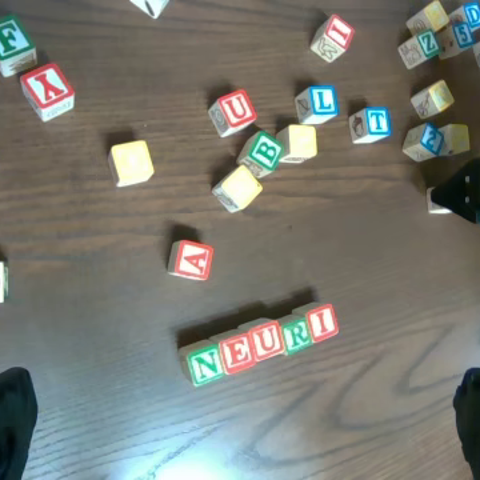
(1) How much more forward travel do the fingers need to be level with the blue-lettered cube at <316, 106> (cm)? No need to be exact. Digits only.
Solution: 38
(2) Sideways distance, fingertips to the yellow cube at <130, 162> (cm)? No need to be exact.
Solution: left by 9
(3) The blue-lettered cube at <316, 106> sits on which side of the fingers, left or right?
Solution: right
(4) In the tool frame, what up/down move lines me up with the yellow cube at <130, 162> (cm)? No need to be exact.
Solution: down by 3
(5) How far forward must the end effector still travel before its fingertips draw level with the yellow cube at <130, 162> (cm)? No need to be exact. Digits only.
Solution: 28
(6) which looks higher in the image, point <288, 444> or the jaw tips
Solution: the jaw tips
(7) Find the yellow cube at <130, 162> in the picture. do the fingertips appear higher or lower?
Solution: lower
